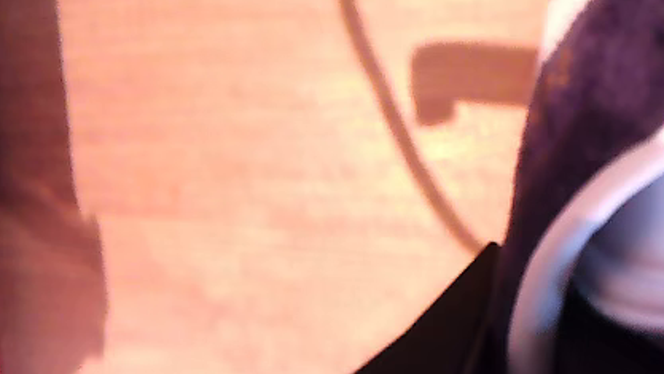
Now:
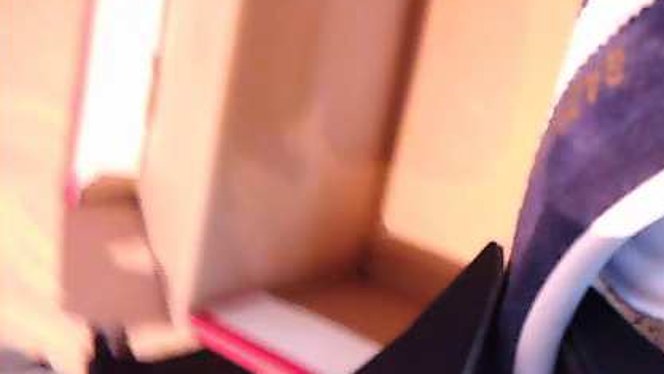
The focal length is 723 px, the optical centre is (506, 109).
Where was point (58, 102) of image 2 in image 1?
out of view
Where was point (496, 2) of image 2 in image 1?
out of view
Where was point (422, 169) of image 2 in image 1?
out of view
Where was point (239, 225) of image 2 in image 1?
out of view
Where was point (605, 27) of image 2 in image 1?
moved
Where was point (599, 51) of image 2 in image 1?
moved
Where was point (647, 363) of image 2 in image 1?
on the gripper
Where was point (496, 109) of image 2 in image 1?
out of view
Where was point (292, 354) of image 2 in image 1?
out of view
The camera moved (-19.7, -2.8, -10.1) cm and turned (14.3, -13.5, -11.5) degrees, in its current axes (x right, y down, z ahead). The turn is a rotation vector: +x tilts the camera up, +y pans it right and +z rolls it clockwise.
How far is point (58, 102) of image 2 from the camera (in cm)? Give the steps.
In image 1: out of view, so can't triangulate
Estimated depth ≈ 51.7 cm
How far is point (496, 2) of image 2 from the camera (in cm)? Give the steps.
In image 1: out of view, so can't triangulate
Estimated depth ≈ 36.2 cm
